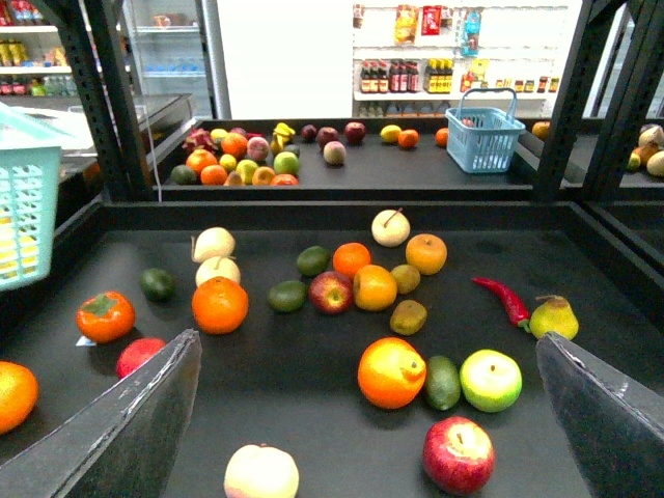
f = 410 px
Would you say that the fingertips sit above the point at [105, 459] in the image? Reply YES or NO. YES.
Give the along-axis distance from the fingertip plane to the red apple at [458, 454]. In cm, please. 21.3 cm.
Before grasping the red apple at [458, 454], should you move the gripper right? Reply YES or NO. YES.
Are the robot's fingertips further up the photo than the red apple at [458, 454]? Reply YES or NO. YES.
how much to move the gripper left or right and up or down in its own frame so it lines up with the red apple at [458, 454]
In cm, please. 13.4 cm to the right, 36.0 cm down.
